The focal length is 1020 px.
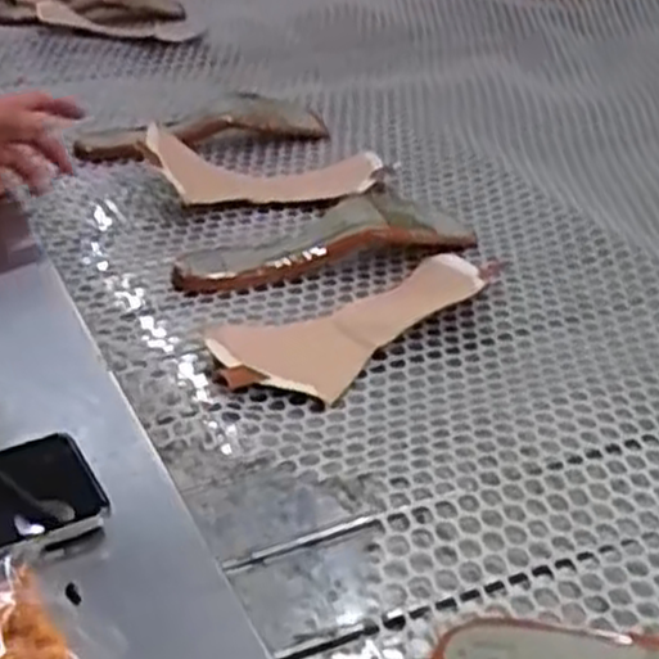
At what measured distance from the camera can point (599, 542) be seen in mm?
563

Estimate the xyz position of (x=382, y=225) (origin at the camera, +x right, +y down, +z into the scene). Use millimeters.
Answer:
(41, -81, 796)

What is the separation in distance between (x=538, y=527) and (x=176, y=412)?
0.747ft

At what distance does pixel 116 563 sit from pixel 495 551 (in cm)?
19.9

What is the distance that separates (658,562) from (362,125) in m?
0.65

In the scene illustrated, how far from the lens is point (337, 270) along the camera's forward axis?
2.634 feet

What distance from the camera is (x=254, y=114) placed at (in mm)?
1009

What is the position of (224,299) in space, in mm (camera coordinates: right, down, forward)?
(-80, -22, 768)

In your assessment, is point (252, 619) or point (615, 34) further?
point (615, 34)

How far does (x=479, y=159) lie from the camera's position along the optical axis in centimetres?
99.7

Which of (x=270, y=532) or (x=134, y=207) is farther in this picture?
(x=134, y=207)

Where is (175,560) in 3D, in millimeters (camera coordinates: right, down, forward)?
(-79, 118, 520)

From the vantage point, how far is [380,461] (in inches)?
23.69

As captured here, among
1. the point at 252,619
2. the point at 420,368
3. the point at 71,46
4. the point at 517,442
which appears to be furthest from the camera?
the point at 71,46

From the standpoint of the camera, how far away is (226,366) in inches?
26.50

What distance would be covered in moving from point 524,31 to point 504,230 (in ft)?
2.01

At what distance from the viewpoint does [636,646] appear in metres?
0.47

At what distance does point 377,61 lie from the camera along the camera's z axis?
1.27 meters

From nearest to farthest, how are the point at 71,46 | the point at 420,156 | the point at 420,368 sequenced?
the point at 420,368
the point at 420,156
the point at 71,46

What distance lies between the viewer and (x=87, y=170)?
972 mm

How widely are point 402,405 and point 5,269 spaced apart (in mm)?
311

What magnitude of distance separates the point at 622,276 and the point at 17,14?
91.5 cm

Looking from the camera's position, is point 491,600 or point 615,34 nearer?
point 491,600
